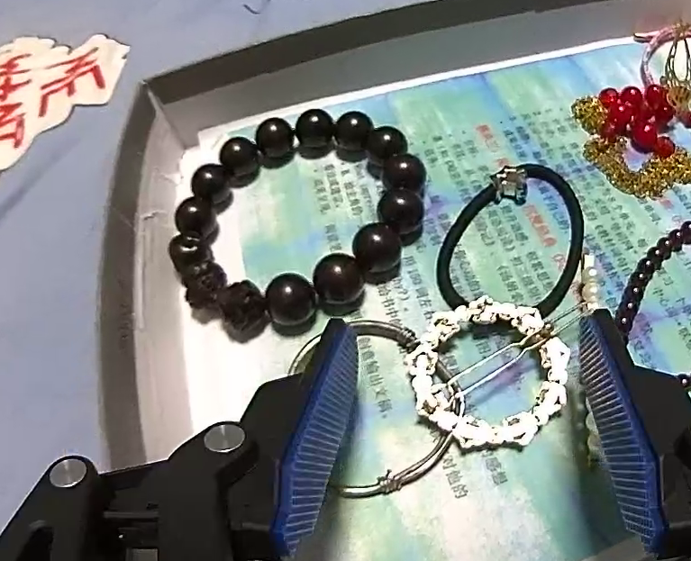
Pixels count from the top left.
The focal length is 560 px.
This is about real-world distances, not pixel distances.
**How far off is the spot at pixel (51,388) from the spot at pixel (193,297)?**
Roughly 2.3 inches in a straight line.

**what depth is the spot at pixel (162,144) at**
Around 7.7 inches.

**which is nearer, the spot at pixel (193,297) or the spot at pixel (551,12)**
It looks like the spot at pixel (193,297) is nearer.

